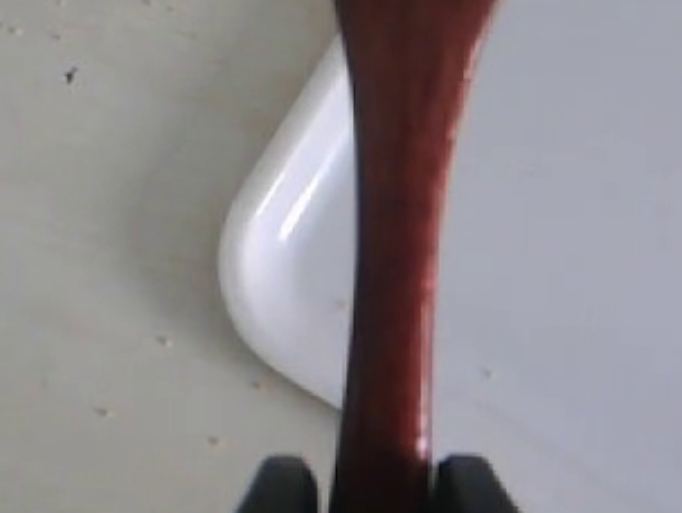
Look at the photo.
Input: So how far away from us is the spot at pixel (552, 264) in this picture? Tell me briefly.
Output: 0.288m or so.
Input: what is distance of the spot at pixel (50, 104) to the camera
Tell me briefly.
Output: 0.287m, roughly.
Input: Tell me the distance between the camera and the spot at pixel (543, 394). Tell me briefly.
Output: It's 0.282m away.
